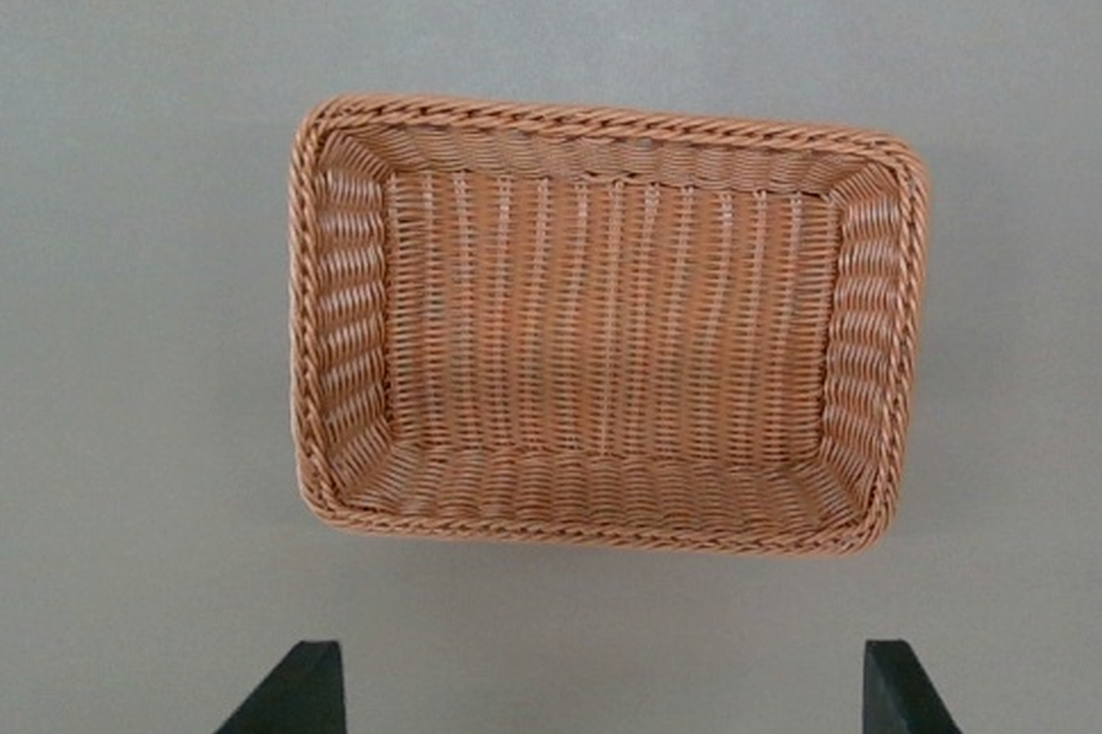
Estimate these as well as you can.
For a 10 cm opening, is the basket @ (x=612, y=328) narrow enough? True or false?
False
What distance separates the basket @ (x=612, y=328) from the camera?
Approx. 54.2 cm
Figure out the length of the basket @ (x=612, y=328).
Approx. 33.9 cm
